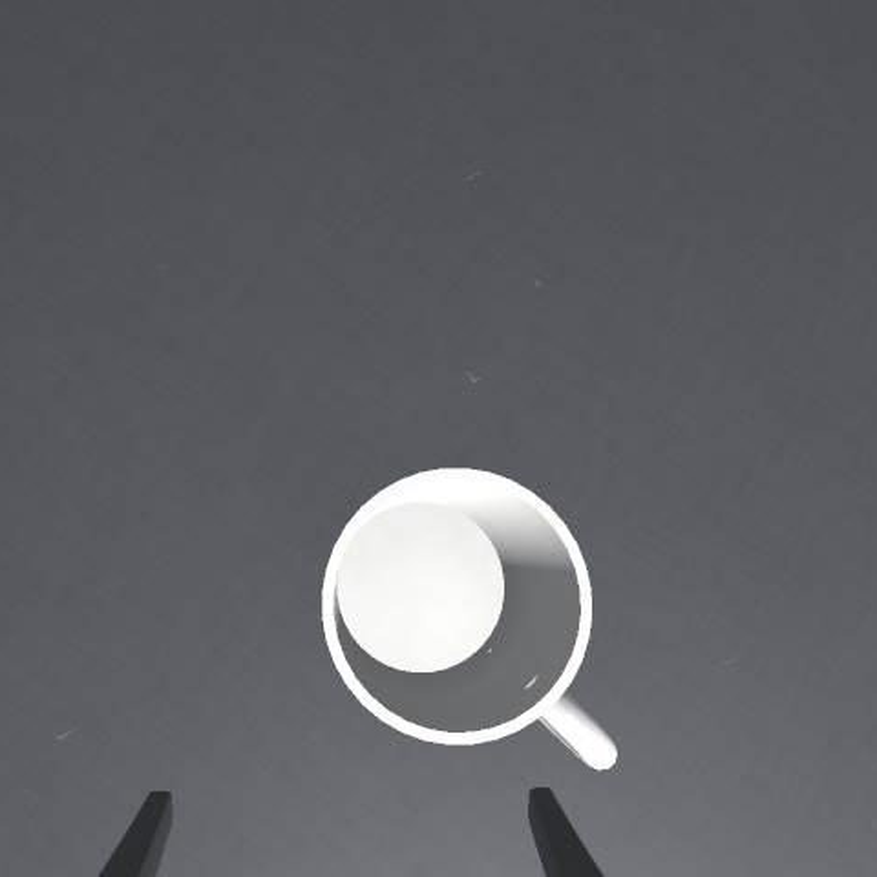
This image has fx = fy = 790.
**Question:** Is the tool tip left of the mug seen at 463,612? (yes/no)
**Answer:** yes

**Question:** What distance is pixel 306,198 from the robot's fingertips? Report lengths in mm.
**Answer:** Close to 251 mm.

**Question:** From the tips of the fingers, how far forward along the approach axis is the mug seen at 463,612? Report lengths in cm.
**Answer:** Around 15.8 cm forward.

